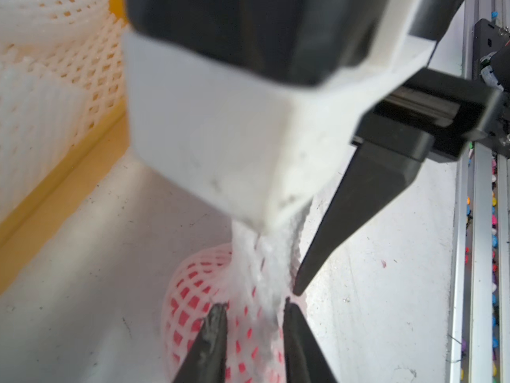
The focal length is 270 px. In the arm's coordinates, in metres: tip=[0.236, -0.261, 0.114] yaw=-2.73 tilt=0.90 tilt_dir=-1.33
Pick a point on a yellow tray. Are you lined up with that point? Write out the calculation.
Yellow tray: pixel (23, 239)
Spot straight below the gripper: (259, 318)
Error right in the picture ≈ -0.111 m
Error up in the picture ≈ 0.031 m
Picture right, in the arm's axes = (cos(yaw), sin(yaw)) = (cos(-2.73), sin(-2.73)) = (-0.916, -0.400)
Picture up, in the arm's axes = (-sin(yaw), cos(yaw)) = (0.400, -0.916)
Move = error right × picture right + error up × picture up = -0.111 × (-0.916, -0.400) + 0.031 × (0.400, -0.916) = (0.114, 0.016) m
New position = tip + move = (0.236, -0.261) + (0.114, 0.016) = (0.350, -0.245) m
Length of the move = √(0.114² + 0.016²) = 0.115 m
Lined up (within 0.02 m)? 0.115 ≥ 0.02, so no
